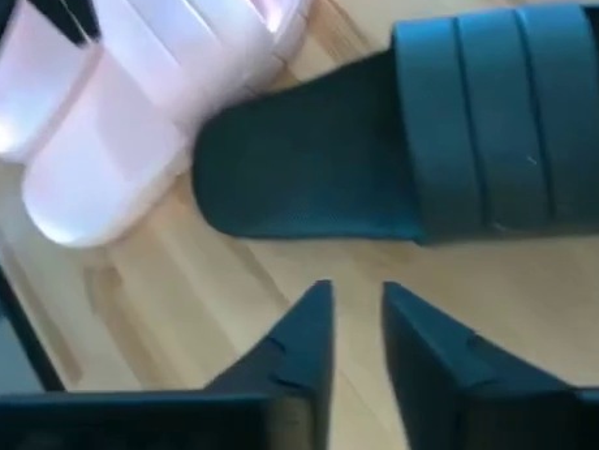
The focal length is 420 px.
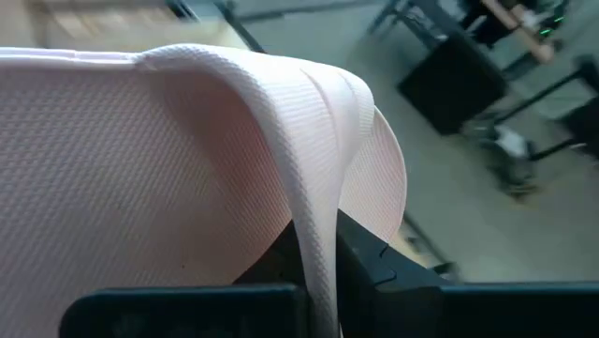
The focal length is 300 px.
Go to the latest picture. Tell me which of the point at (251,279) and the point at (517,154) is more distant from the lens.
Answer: the point at (517,154)
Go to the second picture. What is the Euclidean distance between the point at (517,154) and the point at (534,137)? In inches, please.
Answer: about 18.1 inches
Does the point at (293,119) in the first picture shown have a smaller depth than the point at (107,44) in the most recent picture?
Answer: yes
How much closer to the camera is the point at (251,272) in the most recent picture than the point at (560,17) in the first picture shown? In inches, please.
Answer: 3.4 inches
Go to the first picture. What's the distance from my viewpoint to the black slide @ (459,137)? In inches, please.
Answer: about 6.1 inches
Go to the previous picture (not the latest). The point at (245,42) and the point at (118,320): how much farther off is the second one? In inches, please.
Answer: about 3.3 inches
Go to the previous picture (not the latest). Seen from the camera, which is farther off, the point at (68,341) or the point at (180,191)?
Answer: the point at (68,341)
